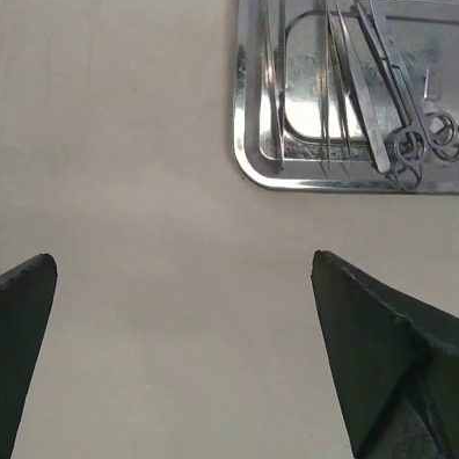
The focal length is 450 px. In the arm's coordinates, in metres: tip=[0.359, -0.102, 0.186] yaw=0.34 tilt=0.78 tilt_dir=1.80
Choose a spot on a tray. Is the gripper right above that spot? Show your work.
Tray: pixel (454, 70)
Spot straight below the gripper: (166, 201)
Gap right in the picture ≈ 0.215 m
Gap up in the picture ≈ 0.097 m
Picture right, in the arm's axes = (cos(yaw), sin(yaw)) = (cos(0.34), sin(0.34)) = (0.943, 0.333)
Picture up, in the arm's axes = (-sin(yaw), cos(yaw)) = (-0.333, 0.943)
Move = gap right × picture right + gap up × picture up = 0.215 × (0.943, 0.333) + 0.097 × (-0.333, 0.943) = (0.170, 0.163) m
Target = tip + move = (0.359, -0.102) + (0.170, 0.163) = (0.529, 0.061) m
Length of the move = √(0.170² + 0.163²) = 0.236 m
Lined up (within 0.02 m)? 0.236 ≥ 0.02, so no
